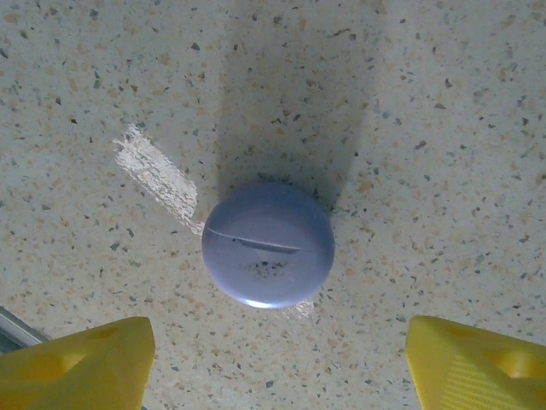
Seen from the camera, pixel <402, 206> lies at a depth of 12.9 cm.
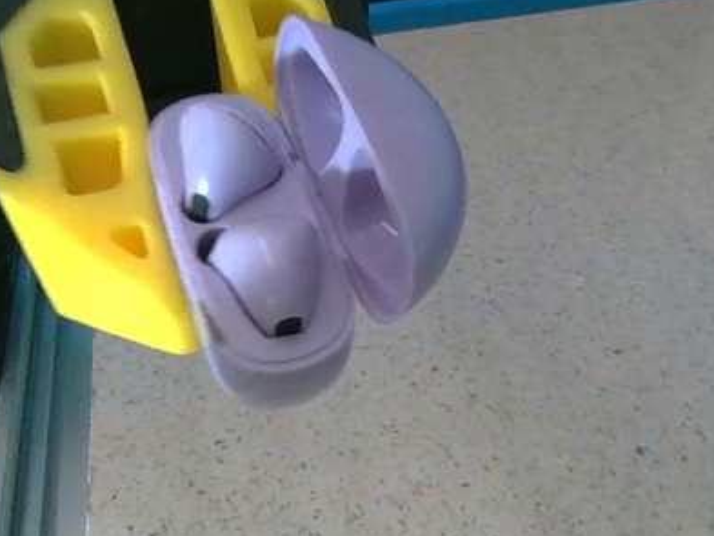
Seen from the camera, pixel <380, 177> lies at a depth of 8.7 cm.
